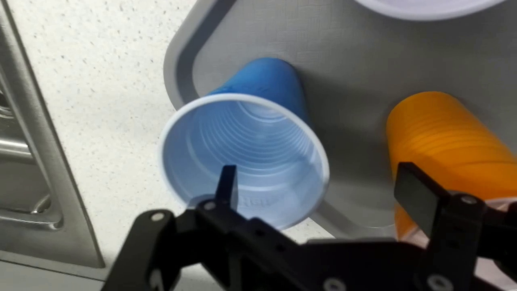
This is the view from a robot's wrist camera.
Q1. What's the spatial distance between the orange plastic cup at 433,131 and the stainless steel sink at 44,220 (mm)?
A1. Around 497 mm

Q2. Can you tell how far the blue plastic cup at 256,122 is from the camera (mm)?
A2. Around 259 mm

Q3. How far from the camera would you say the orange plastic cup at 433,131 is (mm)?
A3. Around 176 mm

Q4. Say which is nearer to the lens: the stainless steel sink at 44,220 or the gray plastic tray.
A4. The gray plastic tray

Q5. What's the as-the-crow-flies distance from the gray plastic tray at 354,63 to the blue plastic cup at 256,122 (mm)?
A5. Around 94 mm

